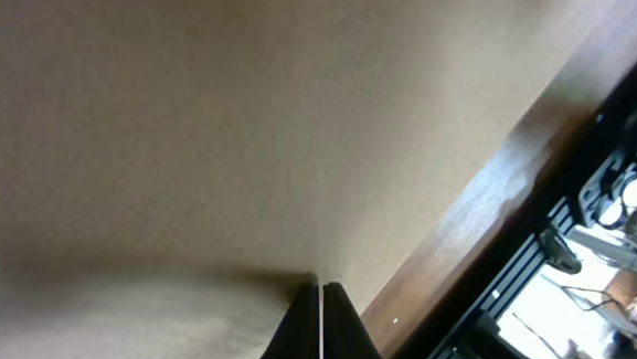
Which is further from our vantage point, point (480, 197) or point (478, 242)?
point (478, 242)

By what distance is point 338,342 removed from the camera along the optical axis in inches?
2.52

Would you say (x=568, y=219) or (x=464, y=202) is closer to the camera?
(x=464, y=202)

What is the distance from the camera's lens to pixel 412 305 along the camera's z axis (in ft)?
0.983

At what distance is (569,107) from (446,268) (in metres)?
0.176

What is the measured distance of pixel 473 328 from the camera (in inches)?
12.46

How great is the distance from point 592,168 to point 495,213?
10.2 cm

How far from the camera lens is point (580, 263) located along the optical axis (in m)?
0.333

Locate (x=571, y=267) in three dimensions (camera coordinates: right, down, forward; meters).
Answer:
(0.245, 0.085, 0.340)

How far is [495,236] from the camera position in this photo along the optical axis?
32.2 centimetres

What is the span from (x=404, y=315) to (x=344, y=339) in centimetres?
25.9

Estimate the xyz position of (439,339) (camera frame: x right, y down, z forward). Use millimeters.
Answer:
(105, 139, 310)

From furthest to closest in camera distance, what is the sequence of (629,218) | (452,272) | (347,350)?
(629,218), (452,272), (347,350)

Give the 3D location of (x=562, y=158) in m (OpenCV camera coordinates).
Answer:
(0.229, -0.020, 0.330)

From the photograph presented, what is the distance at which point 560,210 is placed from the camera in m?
0.326

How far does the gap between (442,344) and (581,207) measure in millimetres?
179

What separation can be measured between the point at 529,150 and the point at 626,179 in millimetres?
123

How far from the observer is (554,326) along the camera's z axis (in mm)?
1939

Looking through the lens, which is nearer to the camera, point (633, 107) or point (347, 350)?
point (347, 350)

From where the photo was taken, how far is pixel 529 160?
12.00 inches

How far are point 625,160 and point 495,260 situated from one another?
159mm

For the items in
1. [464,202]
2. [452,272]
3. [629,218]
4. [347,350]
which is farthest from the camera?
[629,218]

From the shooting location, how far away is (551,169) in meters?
0.327
